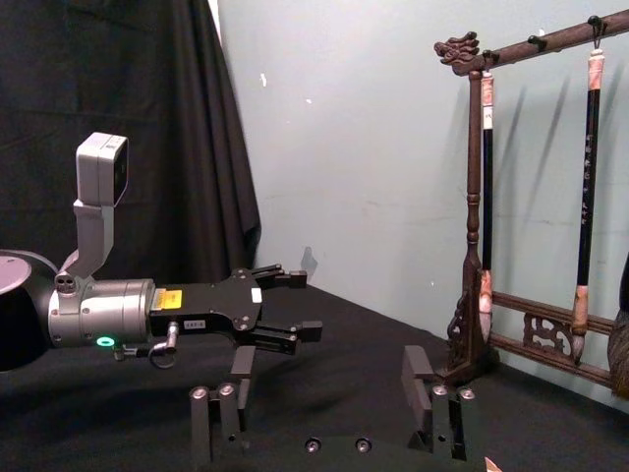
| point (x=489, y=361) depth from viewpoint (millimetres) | 439 |
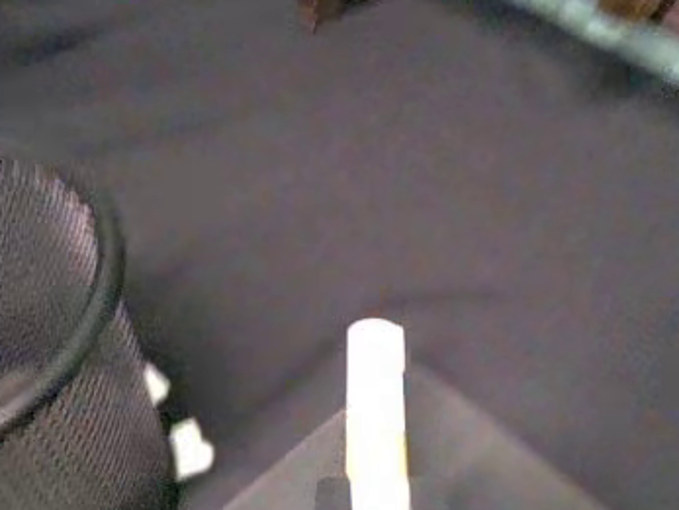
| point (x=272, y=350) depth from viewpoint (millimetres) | 257 |
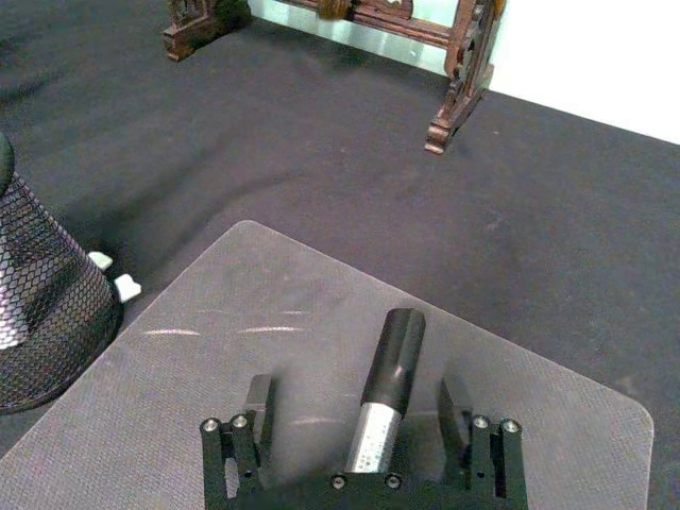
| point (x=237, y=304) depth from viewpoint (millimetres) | 215 |
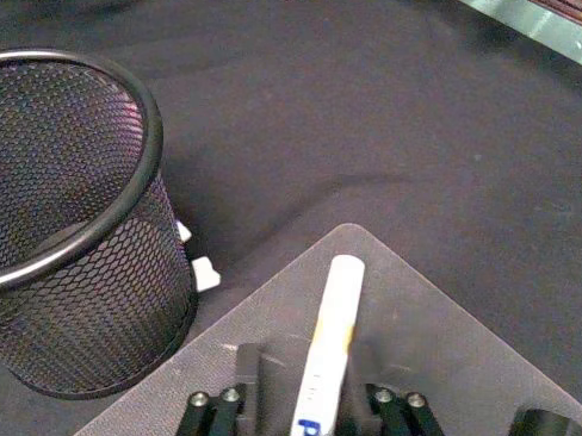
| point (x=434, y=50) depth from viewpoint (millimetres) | 324 |
